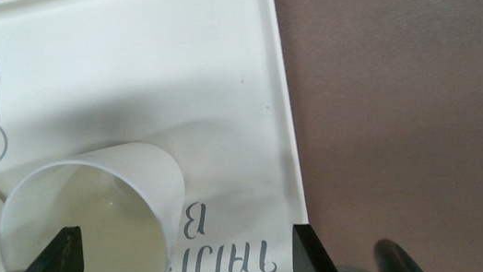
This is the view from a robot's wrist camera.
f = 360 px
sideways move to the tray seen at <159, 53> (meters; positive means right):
-0.02
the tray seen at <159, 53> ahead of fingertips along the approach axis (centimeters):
7
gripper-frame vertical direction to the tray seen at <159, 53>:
up
